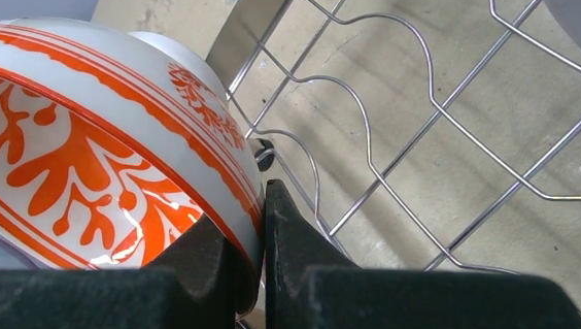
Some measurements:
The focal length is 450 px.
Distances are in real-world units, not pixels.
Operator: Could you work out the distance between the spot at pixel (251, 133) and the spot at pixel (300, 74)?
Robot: 6.0 centimeters
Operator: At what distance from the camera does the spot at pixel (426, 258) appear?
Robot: 22.8 centimeters
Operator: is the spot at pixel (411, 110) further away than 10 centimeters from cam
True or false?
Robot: true
